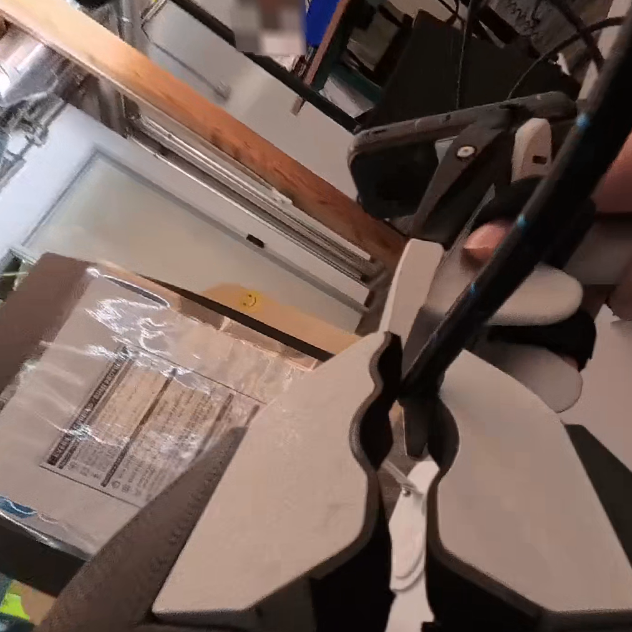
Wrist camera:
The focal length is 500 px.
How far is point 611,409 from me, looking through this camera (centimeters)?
approx. 38.4 cm
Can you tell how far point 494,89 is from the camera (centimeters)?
approx. 111.3 cm
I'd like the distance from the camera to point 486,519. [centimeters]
approx. 7.0 cm
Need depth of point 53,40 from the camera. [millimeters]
approx. 3047 mm
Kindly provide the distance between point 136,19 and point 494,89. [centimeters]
approx. 354.7 cm
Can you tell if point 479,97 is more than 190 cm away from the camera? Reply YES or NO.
NO
